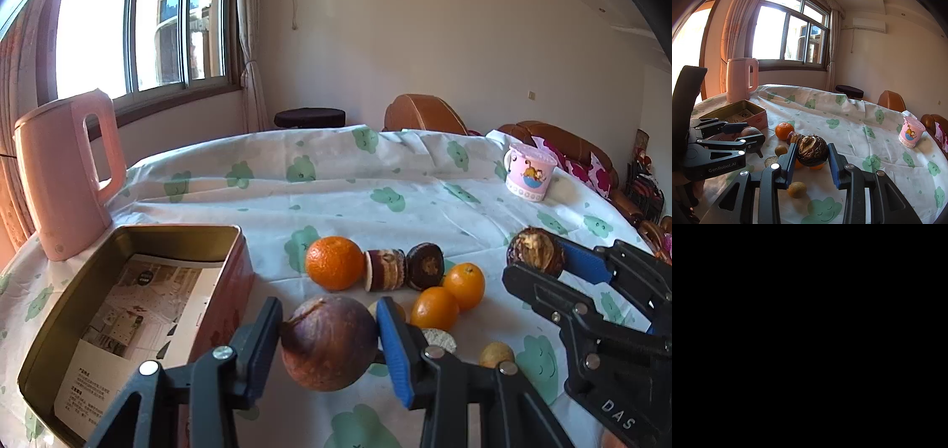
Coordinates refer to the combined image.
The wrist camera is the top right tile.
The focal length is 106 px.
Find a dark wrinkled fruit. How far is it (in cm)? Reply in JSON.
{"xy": [813, 150], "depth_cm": 10.1}
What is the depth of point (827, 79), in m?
2.29
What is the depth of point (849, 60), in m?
2.13
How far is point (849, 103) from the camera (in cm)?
39.8
